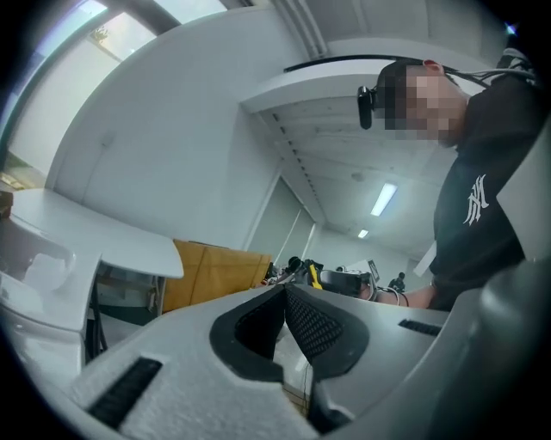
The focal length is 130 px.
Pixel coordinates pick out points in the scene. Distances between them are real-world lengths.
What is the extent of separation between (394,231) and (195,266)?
15.373 ft

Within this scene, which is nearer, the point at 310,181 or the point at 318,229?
the point at 310,181

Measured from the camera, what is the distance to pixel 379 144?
1.30 m

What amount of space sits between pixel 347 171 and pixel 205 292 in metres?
2.93

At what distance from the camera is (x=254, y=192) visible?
201.4 cm

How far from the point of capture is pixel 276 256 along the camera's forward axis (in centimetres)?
350.8

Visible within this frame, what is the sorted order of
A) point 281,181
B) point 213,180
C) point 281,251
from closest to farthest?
point 213,180
point 281,181
point 281,251

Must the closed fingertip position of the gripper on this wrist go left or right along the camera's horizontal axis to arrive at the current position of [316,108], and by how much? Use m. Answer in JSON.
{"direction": "right", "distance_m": 0.452}

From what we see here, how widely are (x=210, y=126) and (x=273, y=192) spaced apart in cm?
170.5

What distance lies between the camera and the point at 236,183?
1672mm

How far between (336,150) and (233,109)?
156.3 cm

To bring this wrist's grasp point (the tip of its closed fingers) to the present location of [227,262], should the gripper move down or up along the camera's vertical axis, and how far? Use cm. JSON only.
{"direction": "down", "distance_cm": 56.6}

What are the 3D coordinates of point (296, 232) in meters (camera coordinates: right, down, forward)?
(0.568, 0.414, 4.065)

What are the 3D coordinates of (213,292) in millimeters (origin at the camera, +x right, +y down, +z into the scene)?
(-914, 1024, 1554)

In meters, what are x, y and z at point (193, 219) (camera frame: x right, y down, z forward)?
(-0.959, 0.001, 1.304)

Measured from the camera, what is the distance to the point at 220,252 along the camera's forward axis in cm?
160.8

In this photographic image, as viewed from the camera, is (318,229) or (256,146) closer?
(256,146)

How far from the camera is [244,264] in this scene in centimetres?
205.8

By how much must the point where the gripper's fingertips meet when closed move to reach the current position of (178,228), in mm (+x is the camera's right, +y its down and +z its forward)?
(-1072, 39, 1069)

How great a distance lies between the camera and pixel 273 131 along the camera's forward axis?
1706mm

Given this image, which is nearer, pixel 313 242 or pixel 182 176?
pixel 182 176

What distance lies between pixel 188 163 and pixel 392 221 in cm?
417.0

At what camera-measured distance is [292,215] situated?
3.54 meters

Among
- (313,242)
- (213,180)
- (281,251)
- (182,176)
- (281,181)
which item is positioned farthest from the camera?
(313,242)

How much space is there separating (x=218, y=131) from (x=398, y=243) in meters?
5.76

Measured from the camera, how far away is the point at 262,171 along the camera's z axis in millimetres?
2006

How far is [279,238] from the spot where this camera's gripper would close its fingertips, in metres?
3.26
